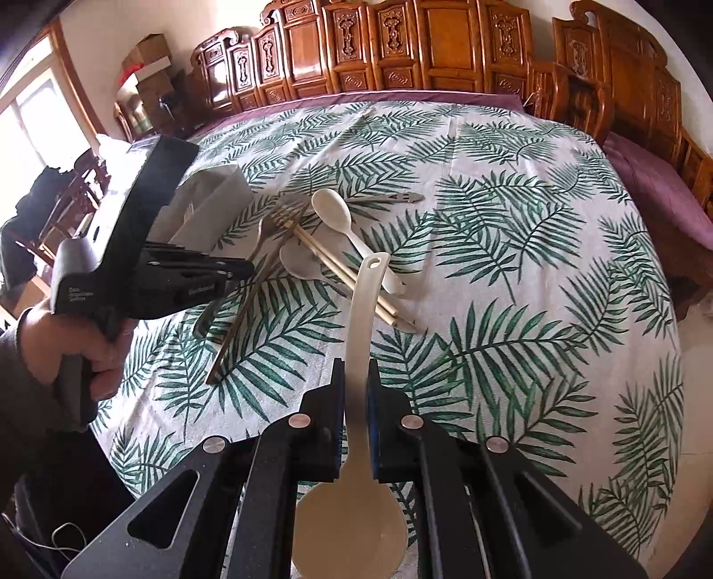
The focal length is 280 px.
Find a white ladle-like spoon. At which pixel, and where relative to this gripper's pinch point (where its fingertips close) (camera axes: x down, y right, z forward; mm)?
(361, 311), offset (-32, 2, -8)

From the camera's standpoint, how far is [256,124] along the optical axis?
61.2 centimetres

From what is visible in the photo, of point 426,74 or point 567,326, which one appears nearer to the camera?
point 567,326

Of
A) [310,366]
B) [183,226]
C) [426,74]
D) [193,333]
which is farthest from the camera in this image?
[426,74]

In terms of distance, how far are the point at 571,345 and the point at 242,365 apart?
0.864 feet

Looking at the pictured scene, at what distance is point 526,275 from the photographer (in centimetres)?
20.2

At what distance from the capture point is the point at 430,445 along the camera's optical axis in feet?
0.223

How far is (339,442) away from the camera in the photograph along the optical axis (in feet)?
0.245

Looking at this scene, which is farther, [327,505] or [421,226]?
[421,226]

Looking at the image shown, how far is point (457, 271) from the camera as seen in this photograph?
0.218 meters

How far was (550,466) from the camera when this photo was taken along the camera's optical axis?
120mm

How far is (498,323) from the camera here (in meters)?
0.185

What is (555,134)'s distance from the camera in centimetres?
33.8

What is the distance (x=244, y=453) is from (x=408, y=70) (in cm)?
133.2

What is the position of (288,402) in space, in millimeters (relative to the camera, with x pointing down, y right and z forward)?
(73, -47, 184)

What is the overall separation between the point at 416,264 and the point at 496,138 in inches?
12.29

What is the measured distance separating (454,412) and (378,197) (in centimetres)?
23.5

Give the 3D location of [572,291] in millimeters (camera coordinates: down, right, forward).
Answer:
(-8, 189, 183)
